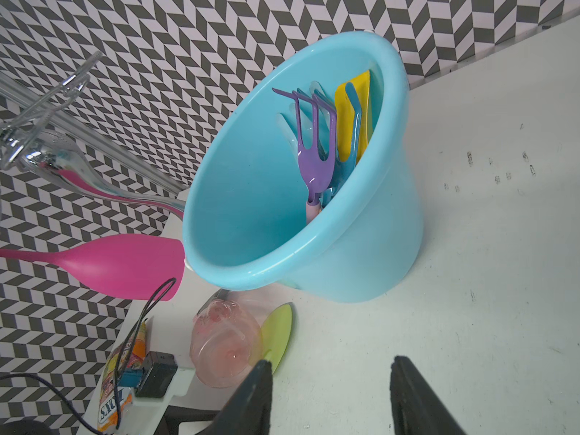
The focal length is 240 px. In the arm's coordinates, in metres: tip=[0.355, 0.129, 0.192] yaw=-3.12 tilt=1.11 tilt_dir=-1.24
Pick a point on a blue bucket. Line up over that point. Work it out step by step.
Blue bucket: at (345, 257)
Going straight down, the gripper lands at: (425, 380)
Offset right in the picture ≈ -0.015 m
Offset up in the picture ≈ 0.069 m
Picture right, in the arm's axes = (cos(yaw), sin(yaw)) = (cos(-3.12), sin(-3.12)) = (-1.000, -0.022)
Picture up, in the arm's axes = (-sin(yaw), cos(yaw)) = (0.022, -1.000)
Move = offset right × picture right + offset up × picture up = -0.015 × (-1.000, -0.022) + 0.069 × (0.022, -1.000) = (0.017, -0.069) m
New position = tip + move = (0.355, 0.129) + (0.017, -0.069) = (0.372, 0.060) m
Distance to move = √(0.017² + (-0.069)²) = 0.071 m
Already lined up (within 0.02 m)? 0.071 ≥ 0.02, so no
